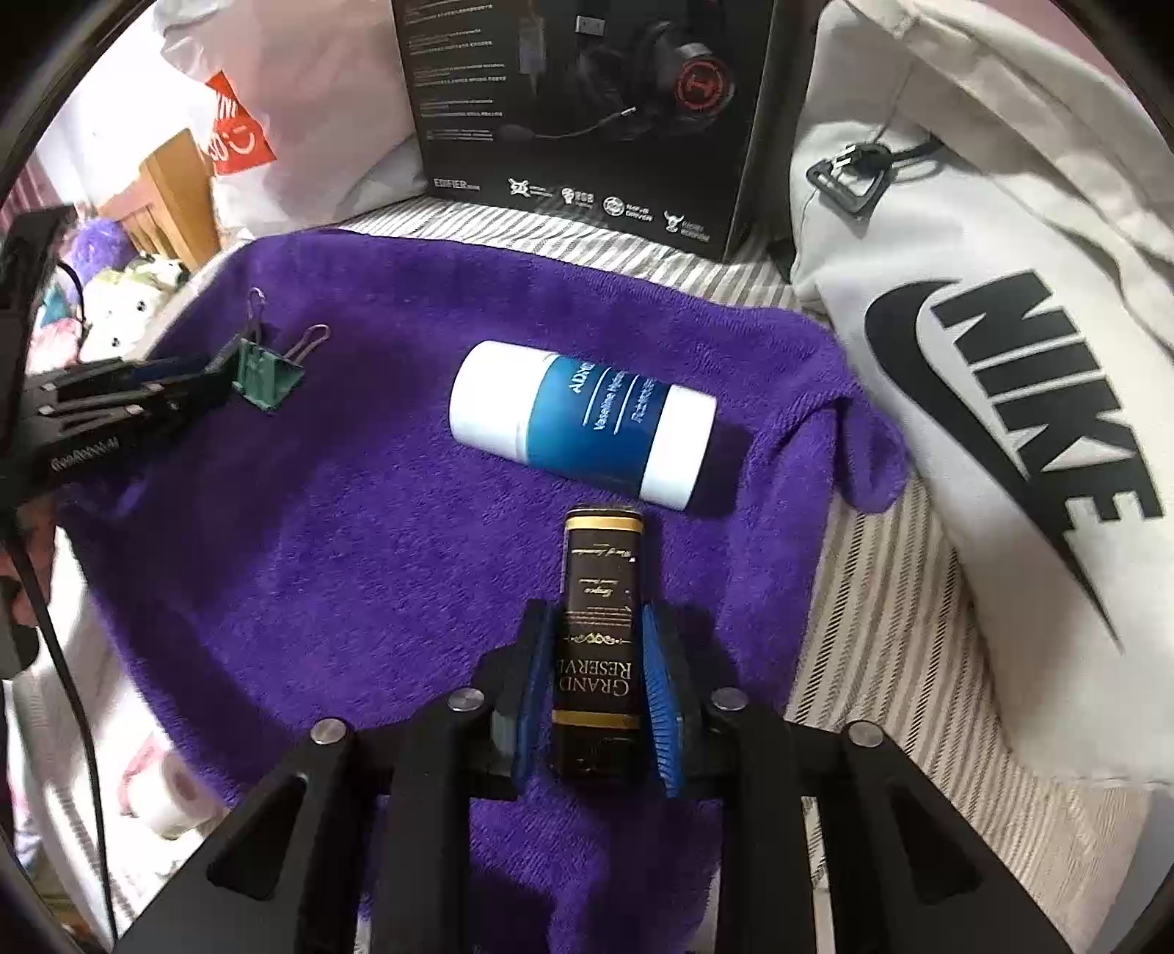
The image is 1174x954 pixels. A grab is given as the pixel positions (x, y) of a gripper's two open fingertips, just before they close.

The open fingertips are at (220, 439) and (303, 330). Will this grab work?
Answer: No

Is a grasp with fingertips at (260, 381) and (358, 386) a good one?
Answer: No

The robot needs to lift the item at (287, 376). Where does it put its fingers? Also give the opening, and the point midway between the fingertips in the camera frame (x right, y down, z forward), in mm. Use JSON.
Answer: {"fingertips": [[230, 373], [307, 380]], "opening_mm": 63, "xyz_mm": [-158, -59, 167]}

